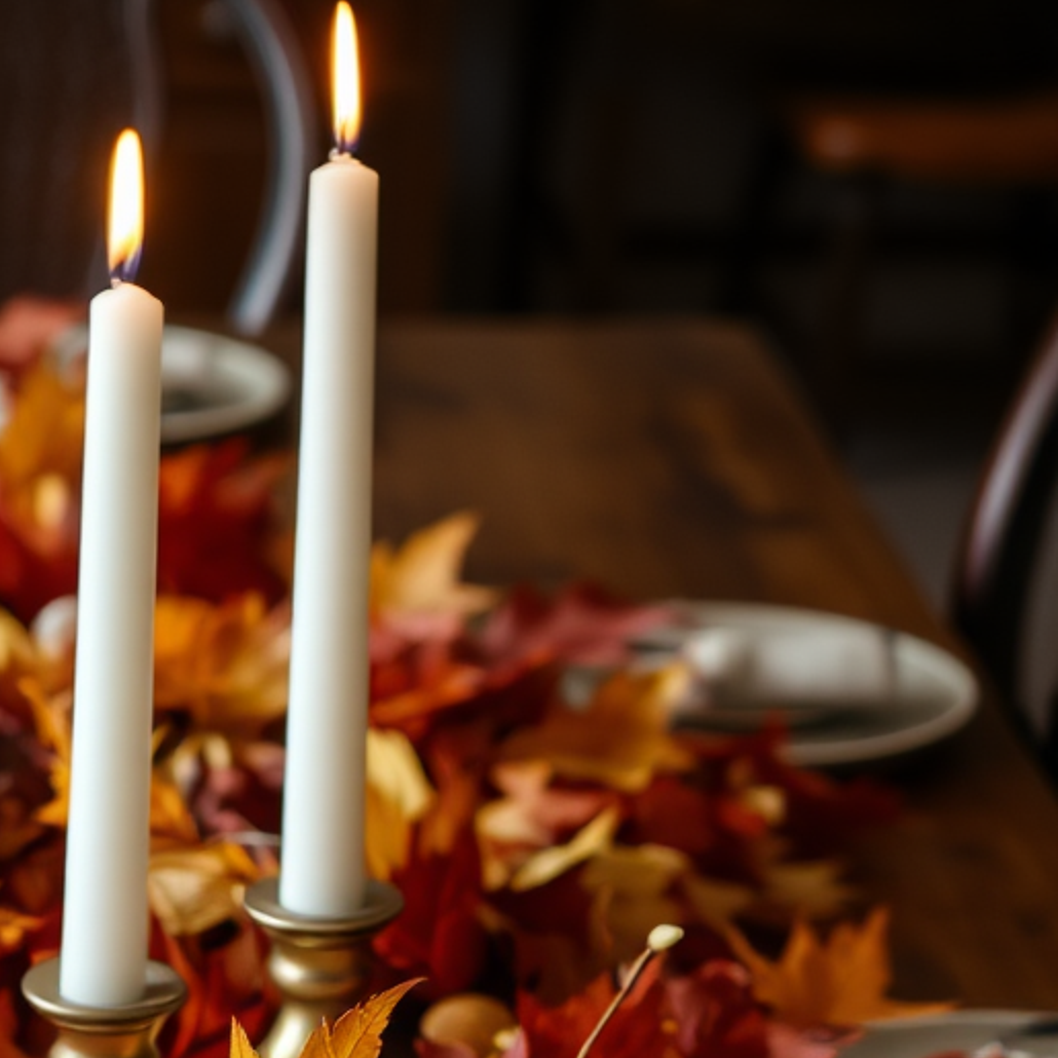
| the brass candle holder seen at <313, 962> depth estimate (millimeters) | 1617 |
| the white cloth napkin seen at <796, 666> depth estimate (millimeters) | 2205 |
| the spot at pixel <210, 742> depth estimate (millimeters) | 1964 |
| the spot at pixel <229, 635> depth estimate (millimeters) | 2026 |
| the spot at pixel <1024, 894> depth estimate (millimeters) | 2060 |
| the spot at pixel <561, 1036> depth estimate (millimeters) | 1683 |
